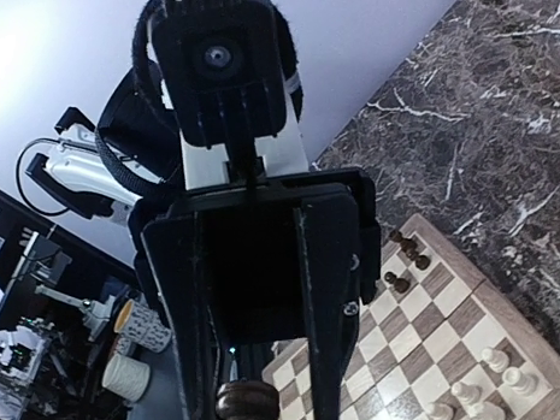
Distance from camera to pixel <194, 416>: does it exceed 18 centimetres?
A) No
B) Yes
A
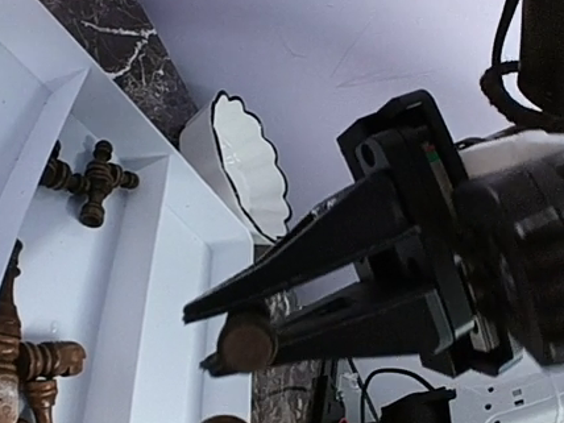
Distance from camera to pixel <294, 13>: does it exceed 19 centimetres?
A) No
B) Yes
B
